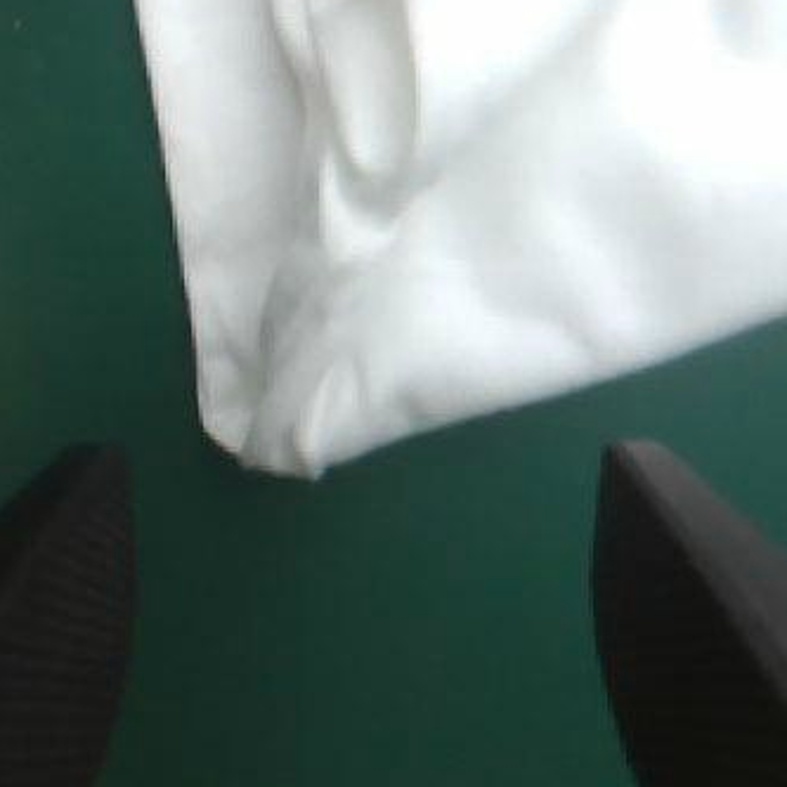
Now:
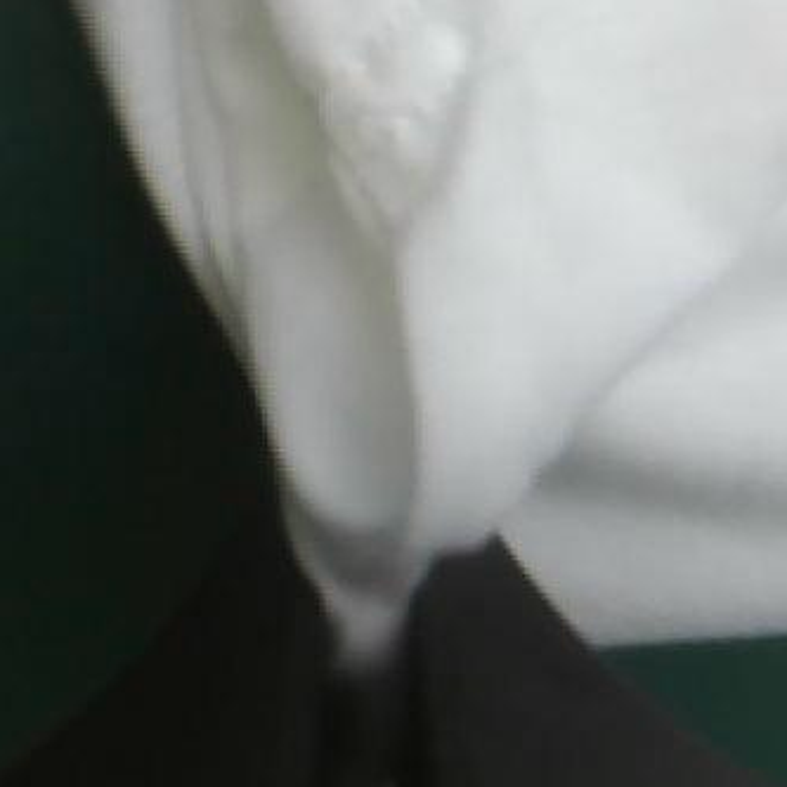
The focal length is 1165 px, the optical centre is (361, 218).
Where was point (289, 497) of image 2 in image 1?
on the gripper
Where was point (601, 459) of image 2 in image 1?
[612, 183]
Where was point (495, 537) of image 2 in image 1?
on the gripper
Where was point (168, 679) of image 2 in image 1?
on the gripper
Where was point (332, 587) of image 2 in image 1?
on the gripper
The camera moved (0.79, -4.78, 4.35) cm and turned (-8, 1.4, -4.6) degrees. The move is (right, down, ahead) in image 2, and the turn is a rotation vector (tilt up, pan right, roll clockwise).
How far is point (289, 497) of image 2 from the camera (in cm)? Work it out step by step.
In image 1: it moves with the camera, so can't triangulate
Depth ~ 9.9 cm
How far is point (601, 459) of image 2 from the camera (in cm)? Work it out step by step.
In image 1: (612, 183)
Lens distortion: small
With the camera's turn undone = (612, 183) rotated by (8, -1.4, 4.6) degrees = (594, 39)
Parallax in y = 39 - 459 = -420 px
Pixels from centre = 39 - 218 = -179 px
Depth = (focal length * move down - pixels from centre * move ahead) / parallax = (1165 * (-4.78) - (-179) * 4.35) / (-420) = (-5568.7 - (-778.65)) / (-420) = -4790.05 / (-420) = 11.4 cm
